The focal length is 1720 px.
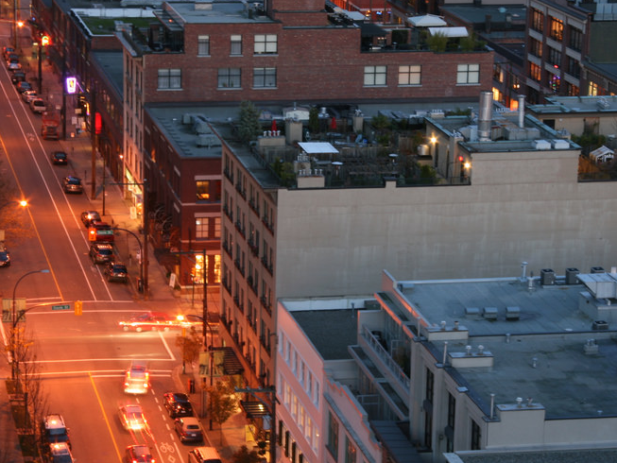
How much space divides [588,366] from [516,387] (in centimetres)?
483

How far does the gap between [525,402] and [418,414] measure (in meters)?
7.96

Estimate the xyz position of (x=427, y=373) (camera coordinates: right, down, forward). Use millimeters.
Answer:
(5458, 6518, 78791)

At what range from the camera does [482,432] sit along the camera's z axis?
71552 mm

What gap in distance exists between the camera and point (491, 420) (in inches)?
2792

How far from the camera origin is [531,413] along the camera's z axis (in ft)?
234

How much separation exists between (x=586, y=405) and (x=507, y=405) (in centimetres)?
437

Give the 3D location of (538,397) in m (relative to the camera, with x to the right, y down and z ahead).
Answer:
(10.01, 7.23, 74.92)

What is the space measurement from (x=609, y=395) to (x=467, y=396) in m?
6.74

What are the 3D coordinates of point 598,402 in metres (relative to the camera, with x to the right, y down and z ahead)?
(12.57, 7.43, 74.48)

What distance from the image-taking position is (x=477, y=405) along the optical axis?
72421 mm

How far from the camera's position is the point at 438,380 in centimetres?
7648

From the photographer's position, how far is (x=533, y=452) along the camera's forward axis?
71.5 m

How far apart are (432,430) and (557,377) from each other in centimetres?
612

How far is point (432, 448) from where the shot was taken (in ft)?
255

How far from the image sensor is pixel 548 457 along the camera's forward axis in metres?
71.3

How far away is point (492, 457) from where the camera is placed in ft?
233
